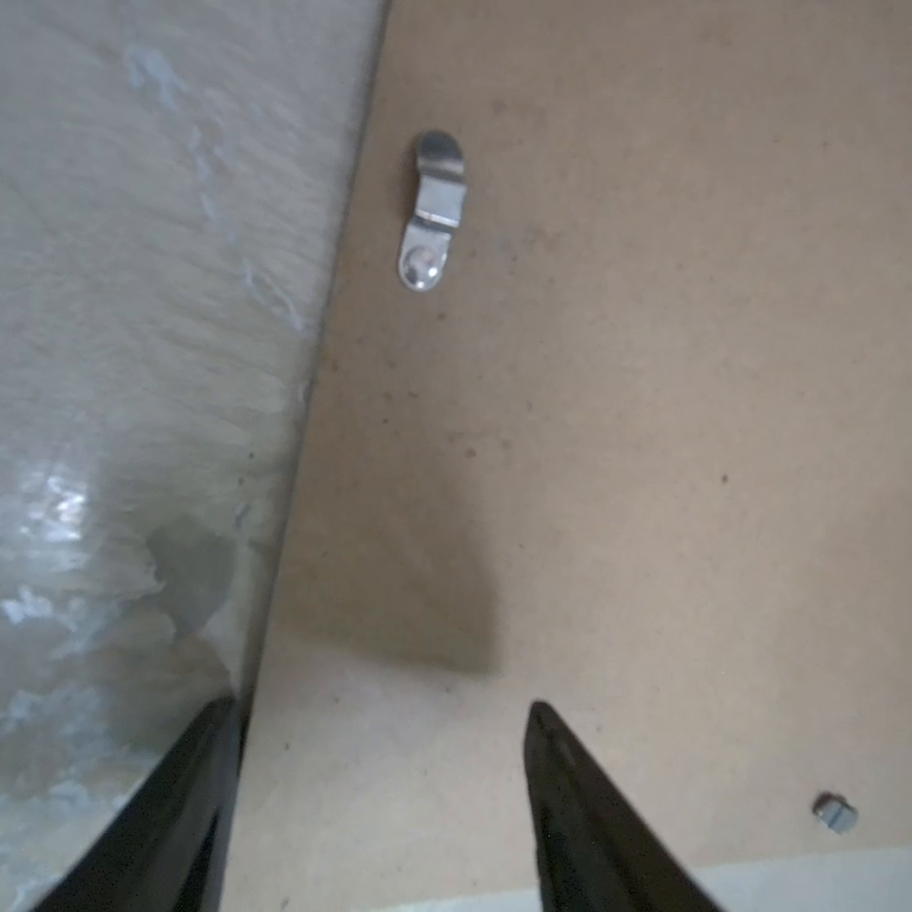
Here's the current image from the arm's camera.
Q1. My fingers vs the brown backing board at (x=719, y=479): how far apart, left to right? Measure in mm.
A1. 73 mm to the right.

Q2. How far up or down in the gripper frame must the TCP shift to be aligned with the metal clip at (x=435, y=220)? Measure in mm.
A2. You'd move 81 mm up.

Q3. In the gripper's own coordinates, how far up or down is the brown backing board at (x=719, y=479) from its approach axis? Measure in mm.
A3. Move 33 mm up.

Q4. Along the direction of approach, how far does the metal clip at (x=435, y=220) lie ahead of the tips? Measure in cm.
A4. Estimated 2.6 cm.

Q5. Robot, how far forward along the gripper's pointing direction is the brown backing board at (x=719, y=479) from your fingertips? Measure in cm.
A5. Close to 3.0 cm.

